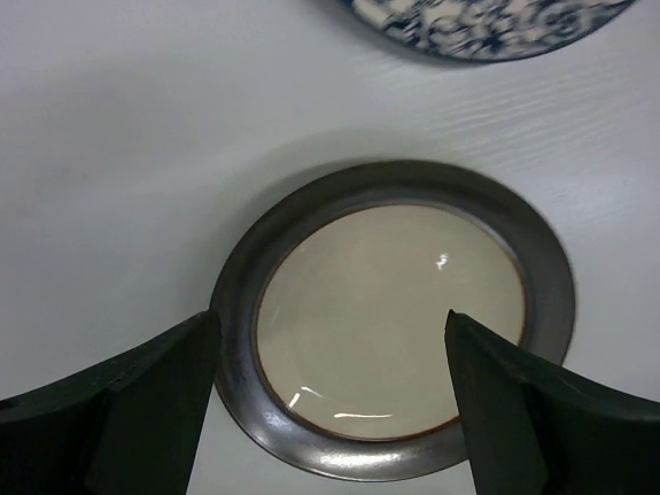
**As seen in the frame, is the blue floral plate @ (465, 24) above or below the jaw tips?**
Above.

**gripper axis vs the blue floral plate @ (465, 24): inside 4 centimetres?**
No.

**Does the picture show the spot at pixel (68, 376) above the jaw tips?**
No.

